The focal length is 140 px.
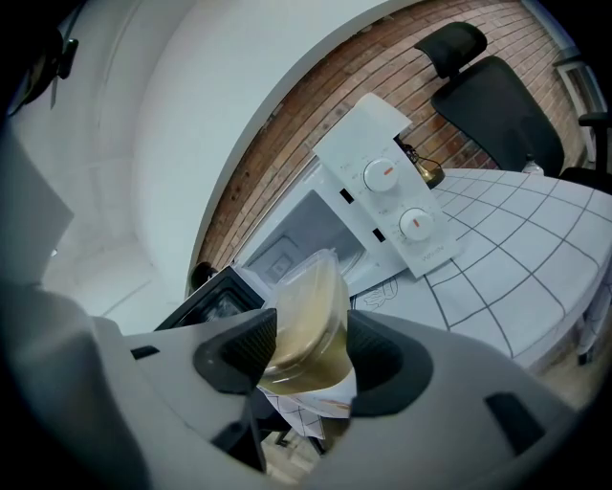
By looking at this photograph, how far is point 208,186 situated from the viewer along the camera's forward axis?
2.234ft

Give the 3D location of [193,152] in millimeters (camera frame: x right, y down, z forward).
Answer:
(-668, -517, 621)

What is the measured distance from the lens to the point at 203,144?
1.918 ft

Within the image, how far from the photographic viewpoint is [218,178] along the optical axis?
2.122 ft

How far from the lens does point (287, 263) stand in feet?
1.760

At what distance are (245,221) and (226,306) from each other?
2.225 ft

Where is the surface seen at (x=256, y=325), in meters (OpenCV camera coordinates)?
(-0.034, 0.055, 0.084)

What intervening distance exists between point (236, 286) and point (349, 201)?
12.93 inches

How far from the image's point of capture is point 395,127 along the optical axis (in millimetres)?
336

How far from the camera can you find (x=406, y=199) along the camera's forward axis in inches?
6.02

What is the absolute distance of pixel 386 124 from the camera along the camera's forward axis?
344 millimetres

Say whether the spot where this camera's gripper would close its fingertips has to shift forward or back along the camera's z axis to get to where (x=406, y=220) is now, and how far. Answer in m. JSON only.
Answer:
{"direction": "forward", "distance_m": 0.049}

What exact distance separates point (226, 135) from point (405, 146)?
0.759m

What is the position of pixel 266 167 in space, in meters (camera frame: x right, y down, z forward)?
(-0.224, -0.386, 0.688)

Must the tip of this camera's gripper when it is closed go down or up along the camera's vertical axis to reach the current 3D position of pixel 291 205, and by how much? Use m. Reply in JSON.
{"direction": "up", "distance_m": 0.116}

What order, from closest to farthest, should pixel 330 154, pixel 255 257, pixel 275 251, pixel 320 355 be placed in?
pixel 320 355, pixel 330 154, pixel 255 257, pixel 275 251

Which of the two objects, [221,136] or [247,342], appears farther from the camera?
[221,136]

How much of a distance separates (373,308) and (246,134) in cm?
78.8

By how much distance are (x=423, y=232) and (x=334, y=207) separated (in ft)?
0.424

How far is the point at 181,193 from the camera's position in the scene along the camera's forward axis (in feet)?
2.598

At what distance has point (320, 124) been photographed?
0.525 m

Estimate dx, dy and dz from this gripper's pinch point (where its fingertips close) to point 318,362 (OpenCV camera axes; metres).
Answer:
(0.015, 0.048, -0.006)

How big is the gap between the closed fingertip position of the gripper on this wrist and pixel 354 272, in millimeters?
202

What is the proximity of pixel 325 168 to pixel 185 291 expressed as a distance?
2433 mm

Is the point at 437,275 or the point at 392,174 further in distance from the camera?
the point at 437,275

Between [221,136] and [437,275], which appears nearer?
[437,275]

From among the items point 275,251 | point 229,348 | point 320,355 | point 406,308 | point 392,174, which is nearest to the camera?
point 229,348
